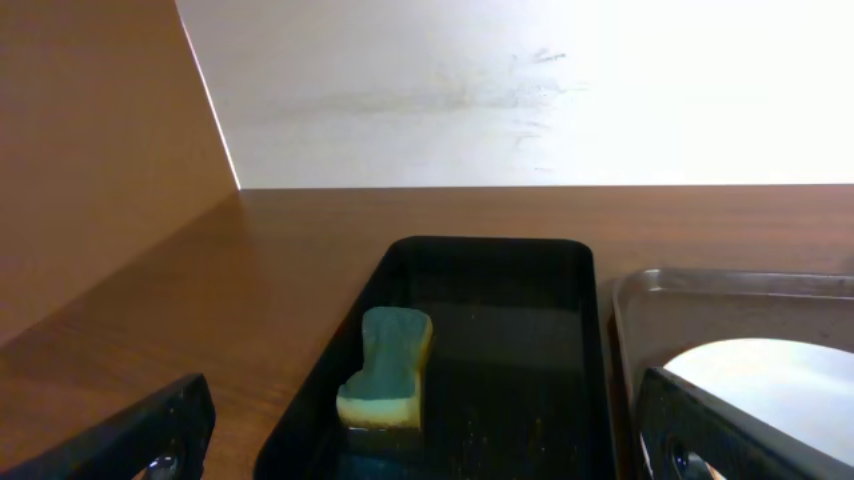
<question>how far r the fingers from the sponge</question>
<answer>195 millimetres</answer>
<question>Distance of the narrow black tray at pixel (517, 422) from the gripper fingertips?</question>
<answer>215 millimetres</answer>
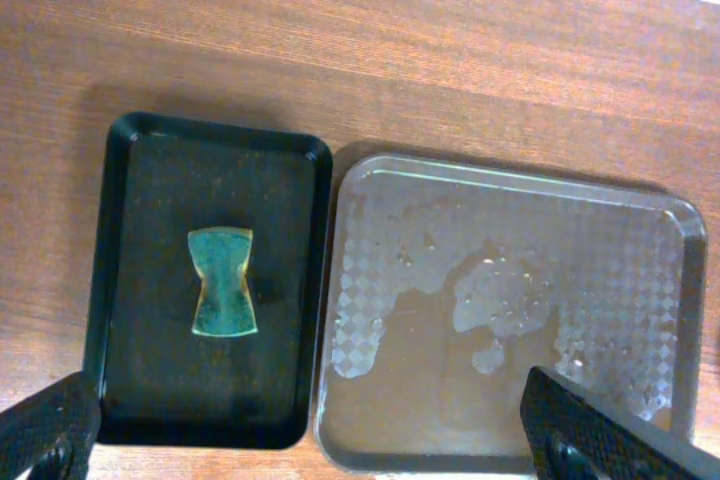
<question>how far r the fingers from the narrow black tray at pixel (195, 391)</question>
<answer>333 millimetres</answer>
